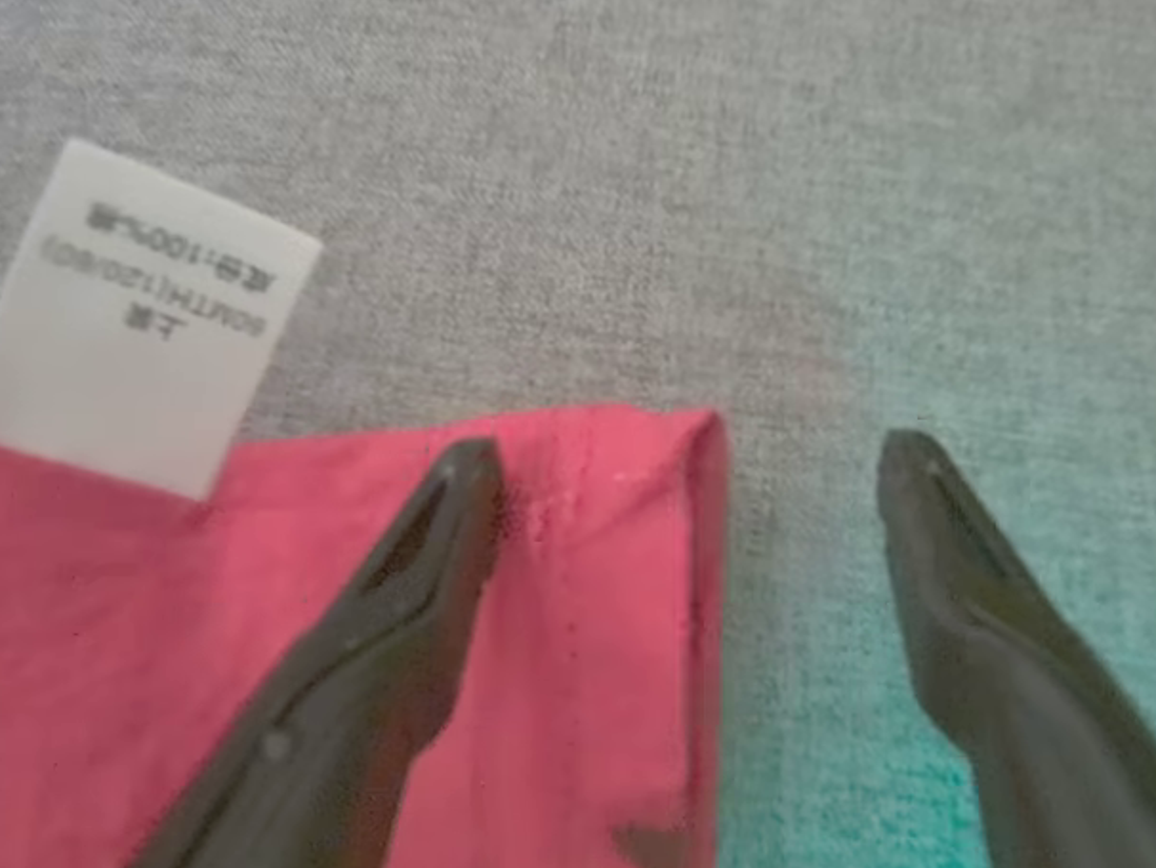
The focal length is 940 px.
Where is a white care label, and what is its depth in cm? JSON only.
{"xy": [151, 281], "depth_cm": 9.5}
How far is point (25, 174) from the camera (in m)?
0.125
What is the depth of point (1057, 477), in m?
0.113
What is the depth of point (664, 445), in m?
0.100
